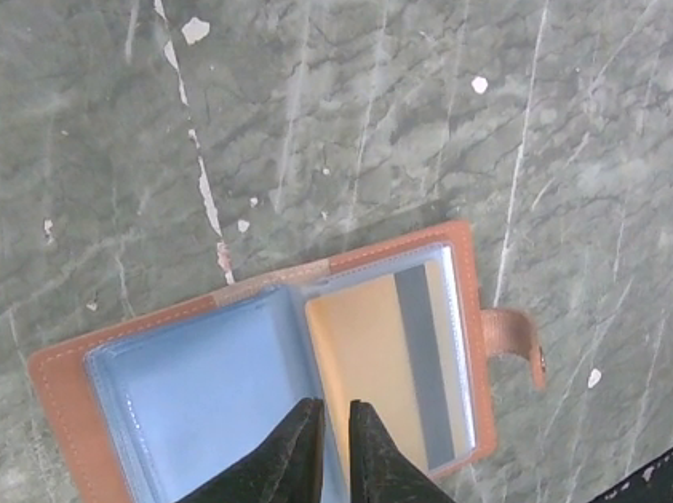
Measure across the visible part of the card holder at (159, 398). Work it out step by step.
True size: about 18.3 cm
Opposite edges: (74, 477), (531, 322)
Size in the image = sqrt((531 - 74)^2 + (477 - 322)^2) = 483 px
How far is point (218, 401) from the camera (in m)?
0.205
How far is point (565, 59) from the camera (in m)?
0.264
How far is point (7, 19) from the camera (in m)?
0.163
